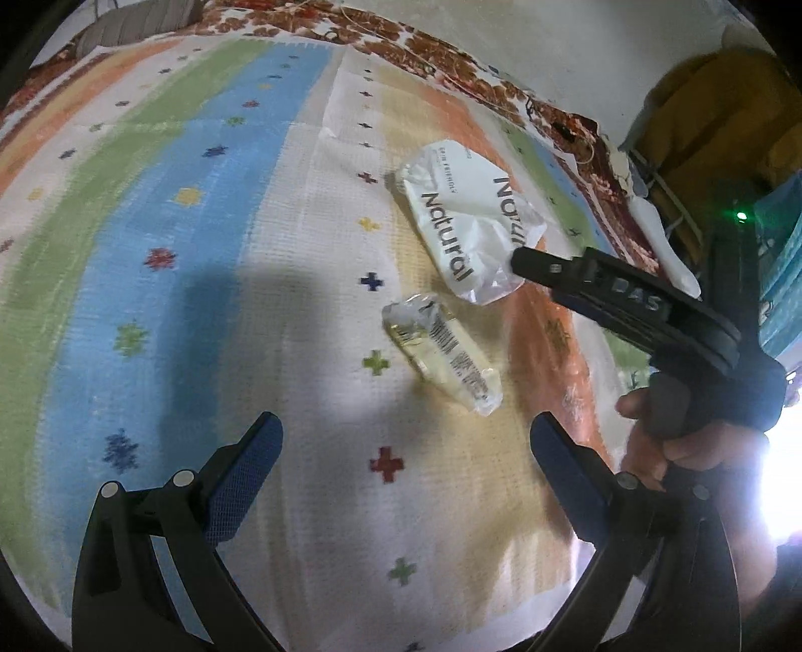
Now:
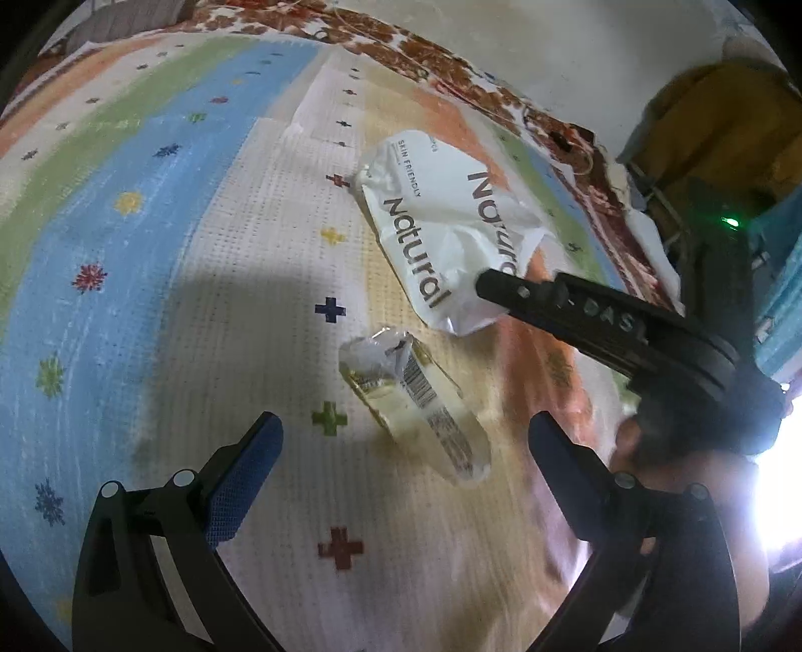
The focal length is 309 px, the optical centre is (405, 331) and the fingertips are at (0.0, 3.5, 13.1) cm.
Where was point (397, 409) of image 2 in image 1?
[428, 354]
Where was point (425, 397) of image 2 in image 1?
[449, 345]
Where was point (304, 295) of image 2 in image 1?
[351, 270]
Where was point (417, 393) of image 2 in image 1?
[443, 342]
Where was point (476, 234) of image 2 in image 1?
[496, 225]
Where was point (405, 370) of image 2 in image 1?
[433, 324]
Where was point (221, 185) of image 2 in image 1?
[271, 182]
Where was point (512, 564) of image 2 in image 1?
[522, 493]
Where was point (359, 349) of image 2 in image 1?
[397, 310]
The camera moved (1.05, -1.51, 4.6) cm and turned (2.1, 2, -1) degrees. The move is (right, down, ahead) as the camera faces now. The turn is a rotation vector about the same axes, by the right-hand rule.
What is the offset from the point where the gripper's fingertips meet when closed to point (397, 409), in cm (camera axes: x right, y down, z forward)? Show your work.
In image 1: (428, 354)
Lens distortion: small
Without the rotation = (428, 354) rotated by (-2.1, -2, 1) degrees = (417, 366)
Parallax in y = 366 - 409 = -43 px
Pixels from centre = 366 - 331 = 35 px
Depth = (focal length * move down - pixels from centre * move ahead) / parallax = (309 * (-1.51) - 35 * 4.6) / (-43) = (-466.59 - 161) / (-43) = -627.59 / (-43) = 14.6 cm
Right of the camera = (x - centre x) * depth / focal length = (397 - 405) * 14.6 / 309 = -0.4 cm
Down from the camera = (y - centre y) * depth / focal length = (409 - 331) * 14.6 / 309 = 3.7 cm
Offset = (right, down, depth) - fingertips = (-0.4, 3.7, 14.6) - (0.0, 3.5, 13.1) = (-0.4, 0.2, 1.5) cm
Between the fingers? maybe
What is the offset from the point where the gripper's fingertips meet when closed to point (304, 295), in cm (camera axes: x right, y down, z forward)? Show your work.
In image 1: (351, 270)
Lens distortion: small
Without the rotation = (351, 270) rotated by (-2.1, -2, 1) degrees = (341, 280)
Parallax in x = 341 - 304 = 37 px
Pixels from centre = 341 - 405 = -64 px
Depth = (focal length * move right - pixels from centre * move ahead) / parallax = (309 * 1.05 - (-64) * 4.6) / 37 = (324.45 - (-294.4)) / 37 = 618.85 / 37 = 16.7 cm
Right of the camera ≈ -5.7 cm
Down from the camera ≈ -2.0 cm
Offset = (right, down, depth) - fingertips = (-5.7, -2.0, 16.7) - (0.0, 3.5, 13.1) = (-5.7, -5.5, 3.6) cm
Between the fingers? no
